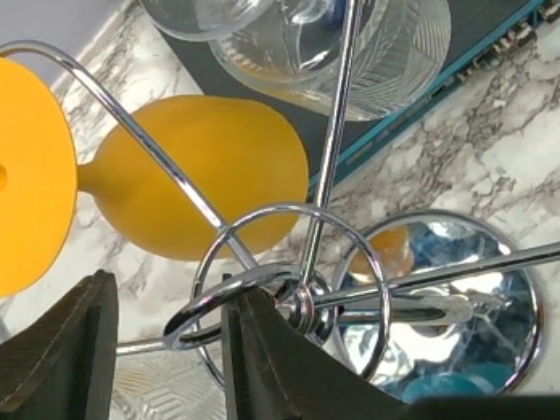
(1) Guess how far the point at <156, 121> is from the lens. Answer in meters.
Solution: The camera sees the point at <156, 121> at a depth of 0.259 m.
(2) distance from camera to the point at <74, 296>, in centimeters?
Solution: Seen from the camera, the point at <74, 296> lies at a depth of 12.1 cm.
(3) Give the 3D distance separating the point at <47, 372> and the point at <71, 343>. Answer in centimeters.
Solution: Between the point at <47, 372> and the point at <71, 343>, the distance is 1.6 cm.
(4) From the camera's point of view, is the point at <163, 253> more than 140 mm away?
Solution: Yes.
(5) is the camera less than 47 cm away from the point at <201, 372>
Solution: Yes.
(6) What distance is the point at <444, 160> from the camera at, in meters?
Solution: The point at <444, 160> appears at a camera distance of 0.481 m.
